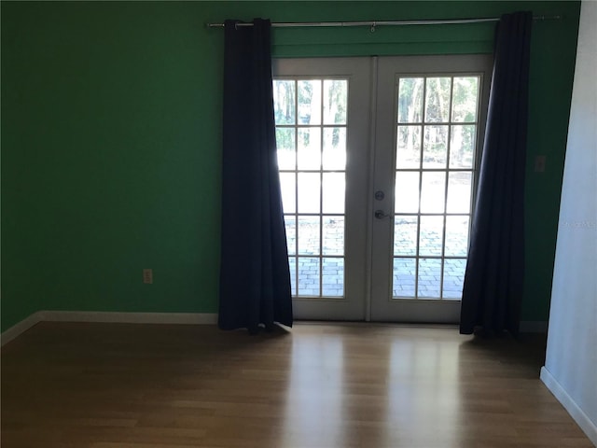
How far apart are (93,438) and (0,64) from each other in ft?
8.44

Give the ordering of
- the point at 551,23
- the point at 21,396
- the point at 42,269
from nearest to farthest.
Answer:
the point at 21,396, the point at 551,23, the point at 42,269

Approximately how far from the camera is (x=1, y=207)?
3.03 meters

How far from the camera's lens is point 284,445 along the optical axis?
1954mm

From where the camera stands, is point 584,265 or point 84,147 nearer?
point 584,265

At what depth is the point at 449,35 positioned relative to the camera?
2869mm

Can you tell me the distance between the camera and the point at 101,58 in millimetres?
3020

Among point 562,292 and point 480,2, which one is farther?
point 480,2

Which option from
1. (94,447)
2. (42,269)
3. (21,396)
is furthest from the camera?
(42,269)

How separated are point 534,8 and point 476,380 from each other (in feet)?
7.72

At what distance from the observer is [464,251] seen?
317 cm

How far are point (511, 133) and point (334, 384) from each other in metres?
1.92

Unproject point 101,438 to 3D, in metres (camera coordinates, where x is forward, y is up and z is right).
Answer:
(2.02, -1.00, -0.92)

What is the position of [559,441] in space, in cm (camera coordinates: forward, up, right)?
(198, -99, 119)

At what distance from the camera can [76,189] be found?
126 inches

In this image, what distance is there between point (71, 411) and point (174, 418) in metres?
0.56

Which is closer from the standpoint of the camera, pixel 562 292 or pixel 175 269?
pixel 562 292

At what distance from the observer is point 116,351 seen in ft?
9.39

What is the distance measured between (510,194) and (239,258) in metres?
1.87

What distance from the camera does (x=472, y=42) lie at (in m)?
2.87

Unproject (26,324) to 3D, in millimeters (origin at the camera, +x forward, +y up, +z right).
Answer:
(3217, -744, -2018)

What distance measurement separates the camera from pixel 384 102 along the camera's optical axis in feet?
9.89

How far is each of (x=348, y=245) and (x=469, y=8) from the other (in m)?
1.78
